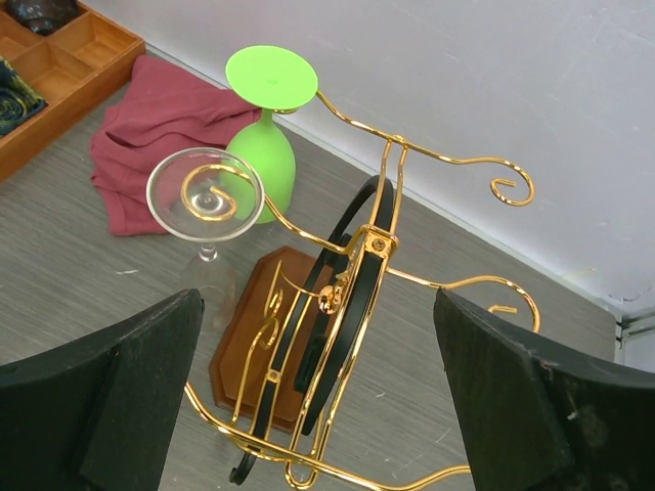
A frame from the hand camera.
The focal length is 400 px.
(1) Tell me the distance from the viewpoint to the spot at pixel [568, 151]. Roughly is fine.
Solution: 0.51 m
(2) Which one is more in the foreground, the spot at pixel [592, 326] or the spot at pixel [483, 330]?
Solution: the spot at pixel [483, 330]
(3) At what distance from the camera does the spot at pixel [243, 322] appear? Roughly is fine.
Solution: 0.48 m
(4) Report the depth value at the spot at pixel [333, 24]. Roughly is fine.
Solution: 0.51 m
